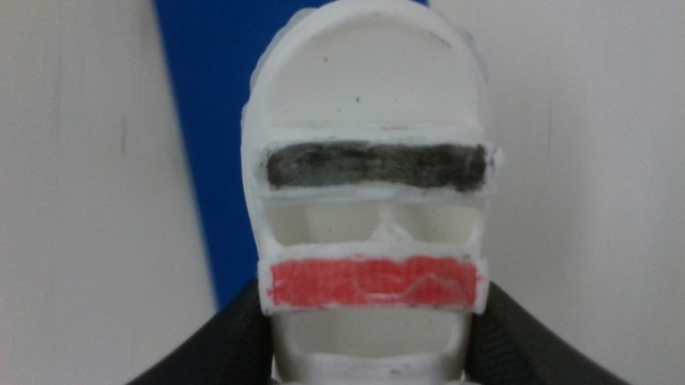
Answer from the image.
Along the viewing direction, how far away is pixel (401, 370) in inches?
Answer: I'd say 3.6 in.
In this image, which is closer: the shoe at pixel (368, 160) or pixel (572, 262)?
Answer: Closer: the shoe at pixel (368, 160)
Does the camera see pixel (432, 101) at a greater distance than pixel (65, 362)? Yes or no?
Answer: no
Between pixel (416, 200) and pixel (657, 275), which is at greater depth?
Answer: Pixel (657, 275) is more distant.
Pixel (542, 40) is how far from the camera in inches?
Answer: It's roughly 7.7 in from the lens.
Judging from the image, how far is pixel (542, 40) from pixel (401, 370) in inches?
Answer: Looks like 6.2 in.
